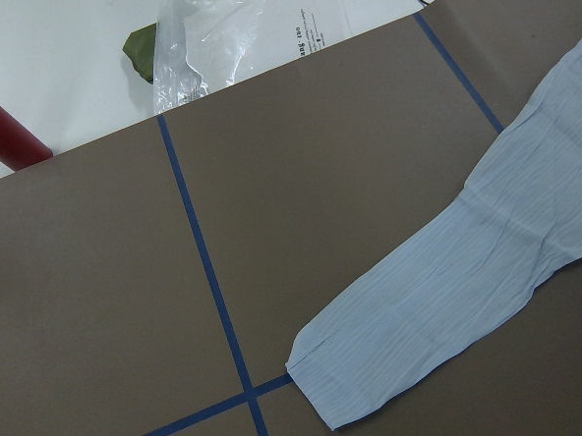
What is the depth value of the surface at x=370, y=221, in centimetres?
54.9

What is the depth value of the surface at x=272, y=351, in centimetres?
50.5

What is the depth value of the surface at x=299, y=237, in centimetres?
55.3

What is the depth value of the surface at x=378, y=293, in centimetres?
51.3

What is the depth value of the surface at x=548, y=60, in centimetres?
60.5

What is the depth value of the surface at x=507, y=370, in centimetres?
46.6

